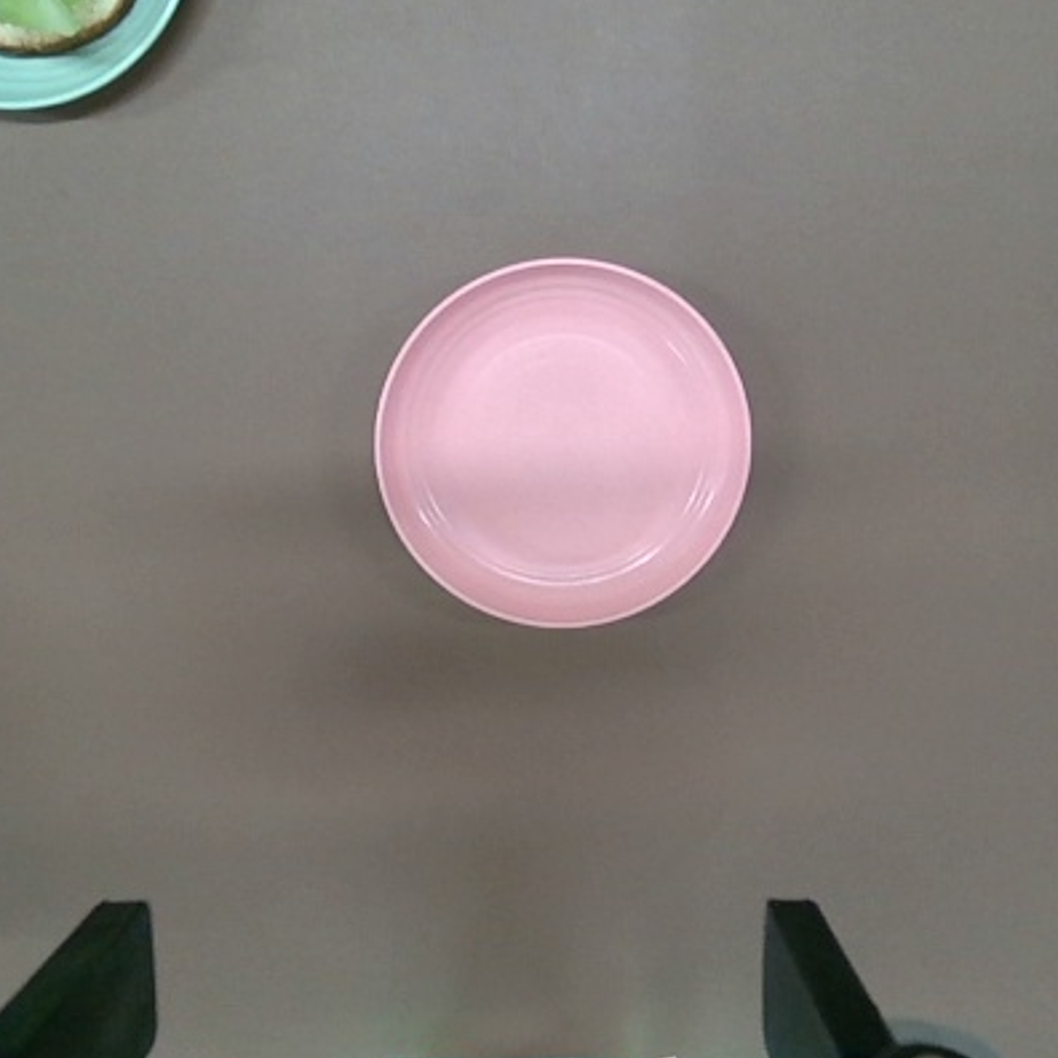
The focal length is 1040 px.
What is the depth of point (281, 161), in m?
0.529
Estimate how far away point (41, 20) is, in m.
0.470
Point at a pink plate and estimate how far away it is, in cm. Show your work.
Pixel: (562, 420)
Edge pixels: (378, 443), (749, 443)
Size in the image = 749 - 378 = 371 px
True size ≈ 19.7 cm
Distance from the camera = focal length × true size / size in the image = 1040 × 19.7 / 371 = 55.2 cm
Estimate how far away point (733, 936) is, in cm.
65.3
